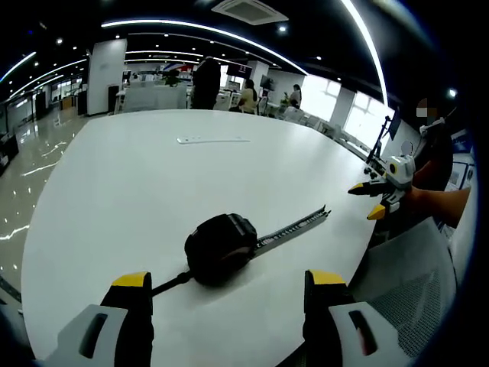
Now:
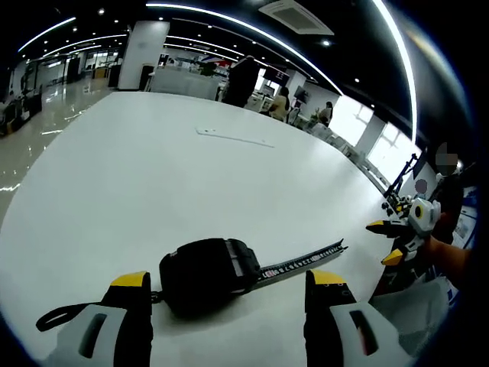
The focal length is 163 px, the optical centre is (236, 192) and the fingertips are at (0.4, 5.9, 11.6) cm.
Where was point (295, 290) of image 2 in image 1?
[288, 255]
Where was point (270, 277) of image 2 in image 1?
[267, 243]
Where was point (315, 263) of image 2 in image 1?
[303, 228]
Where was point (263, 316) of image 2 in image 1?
[265, 280]
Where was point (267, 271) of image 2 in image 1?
[264, 240]
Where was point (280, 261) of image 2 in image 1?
[273, 231]
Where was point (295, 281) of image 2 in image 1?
[288, 246]
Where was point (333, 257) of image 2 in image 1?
[319, 221]
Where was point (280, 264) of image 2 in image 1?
[274, 233]
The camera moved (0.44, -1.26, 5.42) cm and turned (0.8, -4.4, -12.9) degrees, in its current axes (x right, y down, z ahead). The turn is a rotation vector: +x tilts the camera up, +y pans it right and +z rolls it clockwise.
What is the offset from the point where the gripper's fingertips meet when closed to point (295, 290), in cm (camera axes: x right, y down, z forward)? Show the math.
In image 1: (288, 255)
Lens distortion: too large to triangulate
Depth by eye ~ 18.9 cm
Right of the camera ~ 8.4 cm
Down from the camera ~ 13.7 cm
From the fingertips = (right, down, depth) - fingertips = (8.4, 13.7, 18.9) - (0.4, 5.9, 11.6) = (8.0, 7.8, 7.3) cm
Between the fingers? no
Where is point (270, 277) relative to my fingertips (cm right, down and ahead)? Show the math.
In image 1: (267, 243)
Lens distortion: too large to triangulate
Depth by eye ~ 18.5 cm
Right of the camera ~ 4.3 cm
Down from the camera ~ 10.8 cm
From the fingertips = (right, down, depth) - fingertips = (4.3, 10.8, 18.5) - (0.4, 5.9, 11.6) = (3.9, 4.9, 6.9) cm
Between the fingers? no
